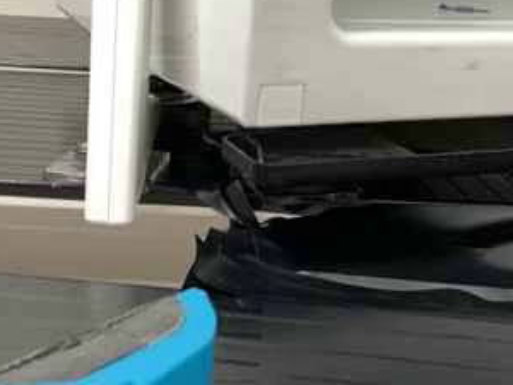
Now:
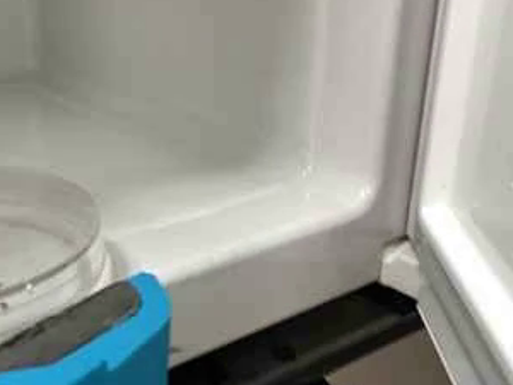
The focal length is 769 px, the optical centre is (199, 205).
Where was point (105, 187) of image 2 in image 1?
out of view
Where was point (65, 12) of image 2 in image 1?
out of view
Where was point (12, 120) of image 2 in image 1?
out of view
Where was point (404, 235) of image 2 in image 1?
out of view
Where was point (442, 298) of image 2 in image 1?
out of view
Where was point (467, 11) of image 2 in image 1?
out of view
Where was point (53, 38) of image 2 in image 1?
out of view
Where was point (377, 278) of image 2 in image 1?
out of view
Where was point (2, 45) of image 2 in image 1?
out of view
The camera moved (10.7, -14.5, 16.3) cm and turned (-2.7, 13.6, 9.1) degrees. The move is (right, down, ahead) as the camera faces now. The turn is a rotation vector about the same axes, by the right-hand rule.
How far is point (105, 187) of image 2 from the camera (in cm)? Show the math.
Same point in image 1: out of view, so can't triangulate
Depth ≈ 29.9 cm
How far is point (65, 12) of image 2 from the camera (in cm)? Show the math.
Same point in image 1: out of view, so can't triangulate
Depth ≈ 41.7 cm
